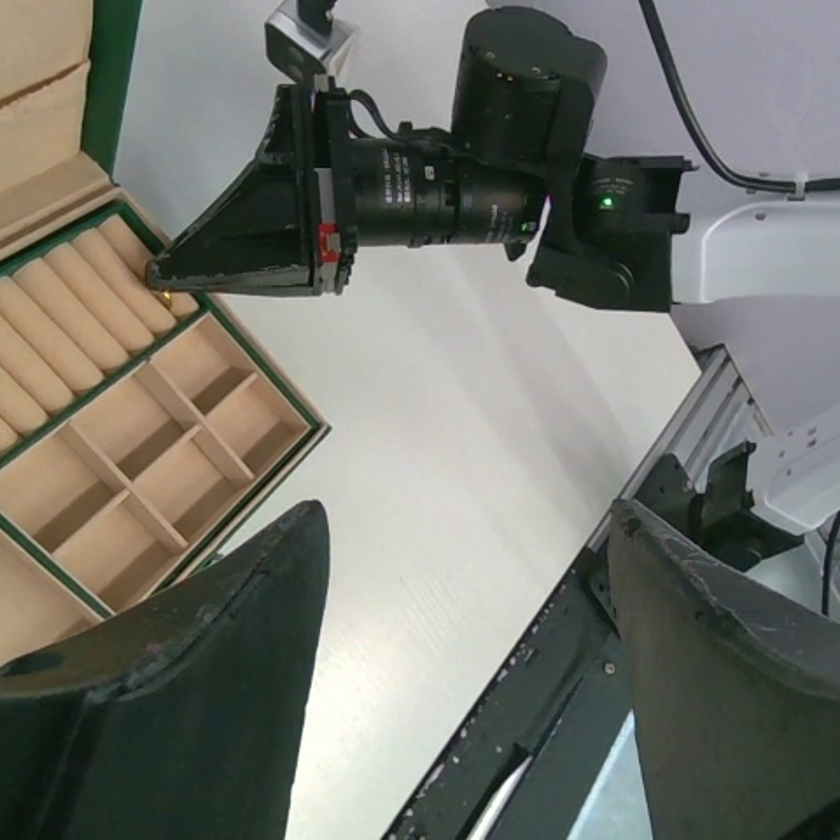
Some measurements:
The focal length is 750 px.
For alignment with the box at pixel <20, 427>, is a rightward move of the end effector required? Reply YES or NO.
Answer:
NO
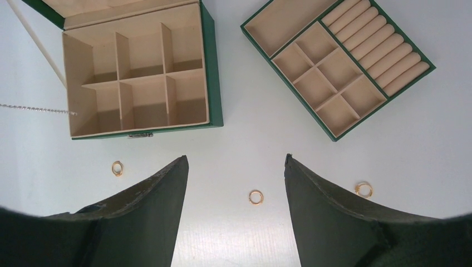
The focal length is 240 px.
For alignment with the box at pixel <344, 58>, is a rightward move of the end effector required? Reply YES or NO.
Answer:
YES
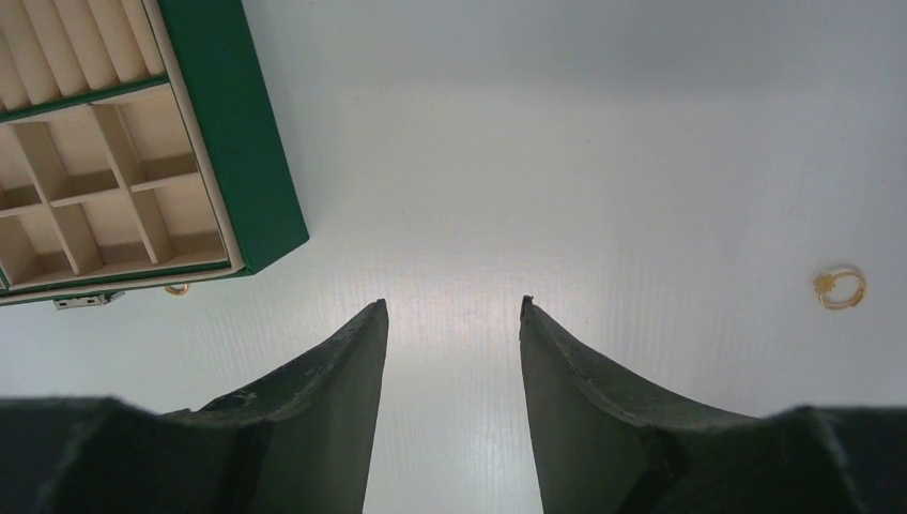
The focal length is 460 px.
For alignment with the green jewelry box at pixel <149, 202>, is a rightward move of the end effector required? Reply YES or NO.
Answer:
NO
